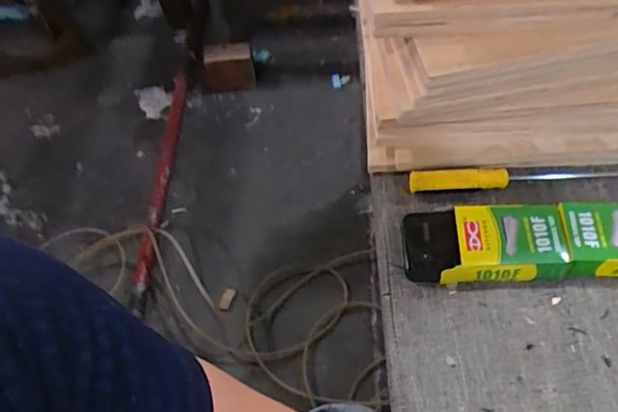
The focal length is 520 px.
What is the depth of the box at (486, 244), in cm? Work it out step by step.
Edges: (403, 247), (566, 241)
Physical span ≈ 17.7 cm
Apparent span = √((566 - 403)² + (247 - 241)²) = 163 px
Depth = focal length × physical span / apparent span = 520 × 17.7 / 163 = 56.5 cm
